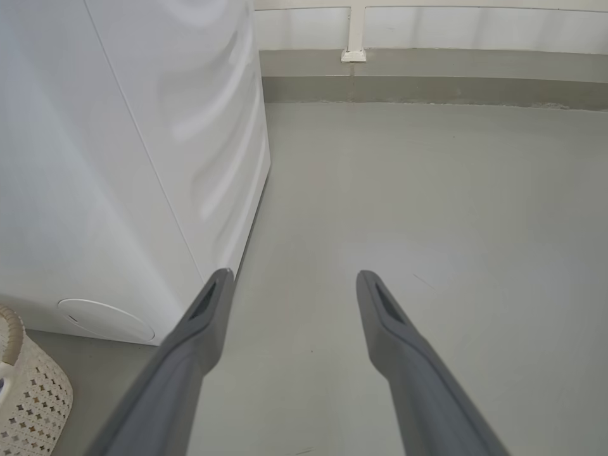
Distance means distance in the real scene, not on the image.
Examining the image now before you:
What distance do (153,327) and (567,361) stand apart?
0.463 meters

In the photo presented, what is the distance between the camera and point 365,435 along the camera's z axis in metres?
0.311

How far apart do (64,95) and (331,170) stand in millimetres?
528

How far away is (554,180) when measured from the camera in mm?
592

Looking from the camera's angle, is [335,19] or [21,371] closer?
[21,371]

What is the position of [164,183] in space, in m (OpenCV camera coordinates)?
(-0.112, -0.035, 0.243)

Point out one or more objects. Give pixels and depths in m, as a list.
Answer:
- white rail (356,30): 0.821 m
- basket (16,329): 0.261 m

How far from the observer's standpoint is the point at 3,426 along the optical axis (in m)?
0.234

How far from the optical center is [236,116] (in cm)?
40.4

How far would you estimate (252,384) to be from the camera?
0.348 meters

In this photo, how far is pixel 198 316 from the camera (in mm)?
83

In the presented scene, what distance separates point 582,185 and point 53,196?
0.782 m

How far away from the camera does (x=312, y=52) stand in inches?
36.51

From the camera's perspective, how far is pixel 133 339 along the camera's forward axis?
34.9 cm

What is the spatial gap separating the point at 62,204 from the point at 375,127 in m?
0.698

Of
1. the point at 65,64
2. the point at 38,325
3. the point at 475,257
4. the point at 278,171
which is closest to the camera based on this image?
the point at 65,64

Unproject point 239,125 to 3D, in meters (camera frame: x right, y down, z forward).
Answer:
(-0.088, -0.142, 0.422)

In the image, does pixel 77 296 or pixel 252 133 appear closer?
pixel 77 296
